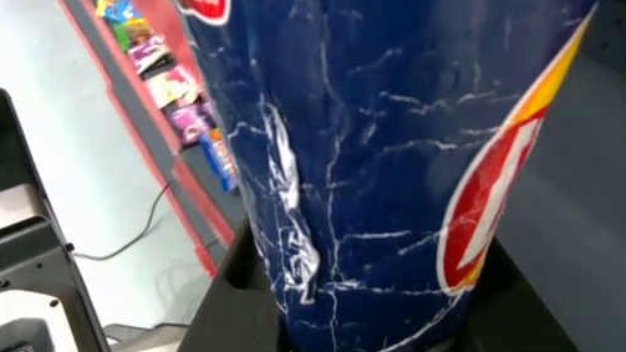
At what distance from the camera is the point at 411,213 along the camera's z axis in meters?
0.057

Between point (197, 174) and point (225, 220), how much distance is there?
113 millimetres

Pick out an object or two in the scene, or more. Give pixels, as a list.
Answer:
- blue can (385, 144)

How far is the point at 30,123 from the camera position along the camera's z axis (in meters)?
1.402

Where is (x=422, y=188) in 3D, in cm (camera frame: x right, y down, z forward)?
(1.5, 0.2, 5.4)

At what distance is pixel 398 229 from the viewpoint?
0.058m

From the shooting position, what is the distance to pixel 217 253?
40.42 inches

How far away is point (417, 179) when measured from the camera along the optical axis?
0.053 m

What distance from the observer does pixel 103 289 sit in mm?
1065

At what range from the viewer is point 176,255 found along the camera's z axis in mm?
1089

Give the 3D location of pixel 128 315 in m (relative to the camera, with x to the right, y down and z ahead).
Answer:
(-0.459, 0.347, 1.020)

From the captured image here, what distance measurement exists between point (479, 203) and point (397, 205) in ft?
0.043

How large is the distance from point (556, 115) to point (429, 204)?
0.906ft

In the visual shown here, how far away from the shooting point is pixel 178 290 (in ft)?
3.408
